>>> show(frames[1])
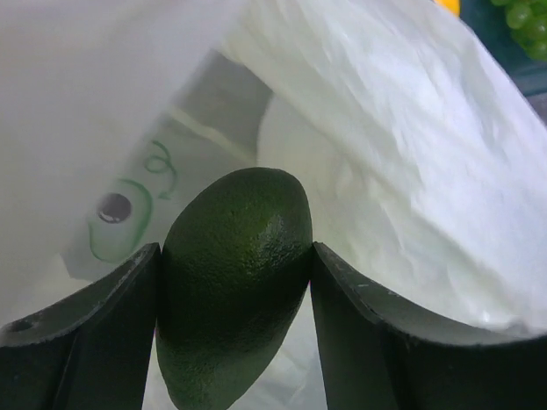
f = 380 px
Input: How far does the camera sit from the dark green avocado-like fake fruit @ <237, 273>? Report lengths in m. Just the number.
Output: 0.122
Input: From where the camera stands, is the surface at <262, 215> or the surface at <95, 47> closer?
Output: surface at <262, 215>
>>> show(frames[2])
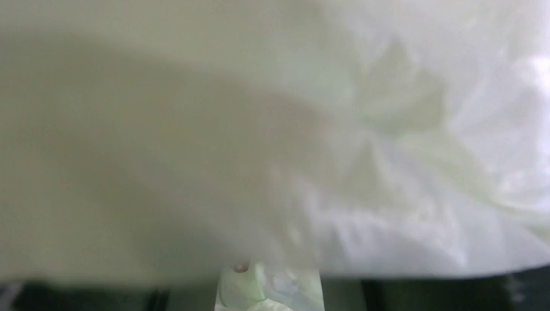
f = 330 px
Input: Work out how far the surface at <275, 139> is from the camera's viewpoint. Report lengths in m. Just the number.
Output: 0.176
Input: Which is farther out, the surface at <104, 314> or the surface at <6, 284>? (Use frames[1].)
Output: surface at <6, 284>
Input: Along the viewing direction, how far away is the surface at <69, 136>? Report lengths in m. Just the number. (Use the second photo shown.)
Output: 0.157
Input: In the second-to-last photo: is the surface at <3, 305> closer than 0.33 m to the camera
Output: yes
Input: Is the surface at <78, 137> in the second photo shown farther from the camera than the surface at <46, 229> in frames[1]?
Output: no
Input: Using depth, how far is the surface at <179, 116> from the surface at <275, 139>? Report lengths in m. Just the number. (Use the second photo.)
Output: 0.052
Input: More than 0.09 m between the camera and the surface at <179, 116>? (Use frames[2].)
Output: yes
